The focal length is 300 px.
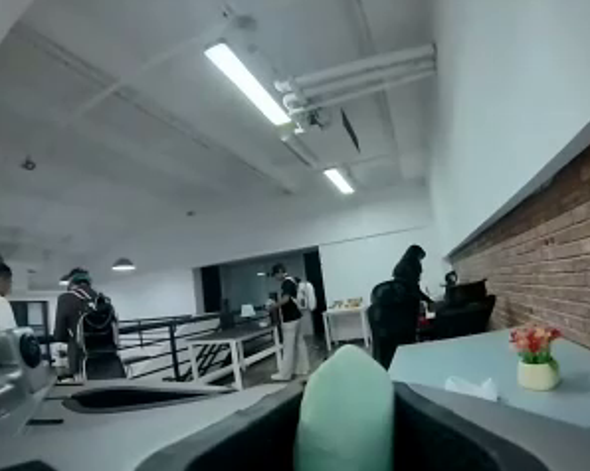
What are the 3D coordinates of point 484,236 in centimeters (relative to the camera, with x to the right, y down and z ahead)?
(162.1, 0.9, 224.9)

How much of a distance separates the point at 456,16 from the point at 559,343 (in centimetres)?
169.1

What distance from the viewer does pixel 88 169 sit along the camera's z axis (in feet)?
14.441

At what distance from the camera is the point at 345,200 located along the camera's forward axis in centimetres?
576.3

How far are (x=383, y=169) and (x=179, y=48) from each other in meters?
3.852

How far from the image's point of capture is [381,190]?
561.6 cm

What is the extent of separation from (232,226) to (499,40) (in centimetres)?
574.9

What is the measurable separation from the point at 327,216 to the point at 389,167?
1.533 metres

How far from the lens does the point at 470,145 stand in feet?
5.334

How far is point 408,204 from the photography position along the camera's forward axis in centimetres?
544.7

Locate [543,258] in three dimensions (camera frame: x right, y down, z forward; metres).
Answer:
(1.158, 0.111, 1.104)

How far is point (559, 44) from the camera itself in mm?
481

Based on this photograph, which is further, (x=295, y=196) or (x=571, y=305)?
(x=295, y=196)

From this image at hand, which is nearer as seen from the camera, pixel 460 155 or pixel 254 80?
pixel 460 155

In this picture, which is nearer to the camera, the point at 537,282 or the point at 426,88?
the point at 537,282

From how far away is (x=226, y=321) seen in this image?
16.745 feet

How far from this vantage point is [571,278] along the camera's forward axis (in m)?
0.860
